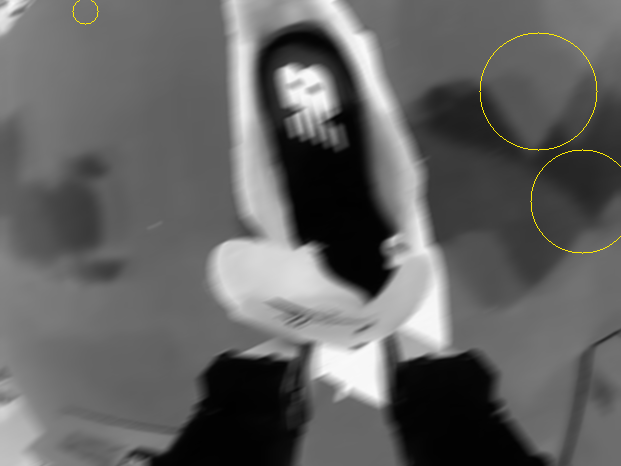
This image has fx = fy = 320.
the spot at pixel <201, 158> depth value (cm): 25
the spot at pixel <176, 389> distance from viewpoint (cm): 31
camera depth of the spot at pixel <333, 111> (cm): 19
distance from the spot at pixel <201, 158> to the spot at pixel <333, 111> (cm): 12
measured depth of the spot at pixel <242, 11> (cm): 12
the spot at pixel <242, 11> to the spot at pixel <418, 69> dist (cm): 15
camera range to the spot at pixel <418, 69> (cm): 21
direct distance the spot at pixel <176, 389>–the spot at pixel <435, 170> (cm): 34
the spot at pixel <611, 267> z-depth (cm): 21
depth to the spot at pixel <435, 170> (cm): 22
